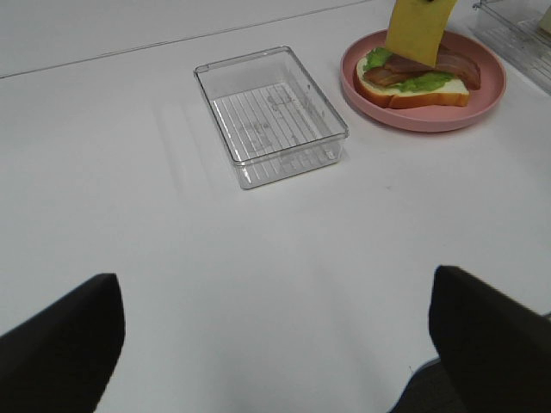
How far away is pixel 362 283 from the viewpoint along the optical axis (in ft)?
1.289

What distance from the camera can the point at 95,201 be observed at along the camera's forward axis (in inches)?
18.48

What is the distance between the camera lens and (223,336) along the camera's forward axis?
36.4 cm

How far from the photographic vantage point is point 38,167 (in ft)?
1.666

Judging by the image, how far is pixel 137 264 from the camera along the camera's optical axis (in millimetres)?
415

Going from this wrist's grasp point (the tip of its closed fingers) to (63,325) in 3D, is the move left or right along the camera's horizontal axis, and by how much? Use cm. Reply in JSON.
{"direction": "left", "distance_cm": 4.4}

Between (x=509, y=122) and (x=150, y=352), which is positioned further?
(x=509, y=122)

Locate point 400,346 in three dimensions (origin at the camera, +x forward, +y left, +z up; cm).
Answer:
(35.4, -10.5, -13.1)

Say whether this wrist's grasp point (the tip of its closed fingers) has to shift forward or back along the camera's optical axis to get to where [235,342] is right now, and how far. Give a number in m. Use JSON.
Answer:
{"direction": "forward", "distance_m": 0.240}

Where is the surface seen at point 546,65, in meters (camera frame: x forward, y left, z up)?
(0.556, -0.353, 0.158)

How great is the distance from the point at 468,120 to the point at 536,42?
6.59 inches

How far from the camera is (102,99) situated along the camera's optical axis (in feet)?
1.937

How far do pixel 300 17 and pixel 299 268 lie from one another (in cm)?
48.3

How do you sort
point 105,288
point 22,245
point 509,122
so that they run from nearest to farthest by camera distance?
1. point 105,288
2. point 22,245
3. point 509,122

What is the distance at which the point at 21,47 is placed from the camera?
68.7cm

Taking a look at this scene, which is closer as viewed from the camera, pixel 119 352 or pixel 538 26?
pixel 119 352

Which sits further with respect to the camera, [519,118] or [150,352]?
[519,118]

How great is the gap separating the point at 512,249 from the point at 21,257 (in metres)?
0.480

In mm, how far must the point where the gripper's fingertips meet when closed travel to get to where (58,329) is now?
55

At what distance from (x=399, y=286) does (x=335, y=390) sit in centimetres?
11.0

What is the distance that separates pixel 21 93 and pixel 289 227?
1.462ft

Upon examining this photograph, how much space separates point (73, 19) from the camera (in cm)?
74.2

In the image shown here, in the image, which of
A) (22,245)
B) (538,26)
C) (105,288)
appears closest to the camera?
(105,288)

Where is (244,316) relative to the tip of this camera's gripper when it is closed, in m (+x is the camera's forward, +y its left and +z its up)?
(0.255, 0.026, -0.082)

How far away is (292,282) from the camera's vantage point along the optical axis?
1.297ft

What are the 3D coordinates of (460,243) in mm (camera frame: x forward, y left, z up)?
(417, -182, -55)

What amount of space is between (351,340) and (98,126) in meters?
0.407
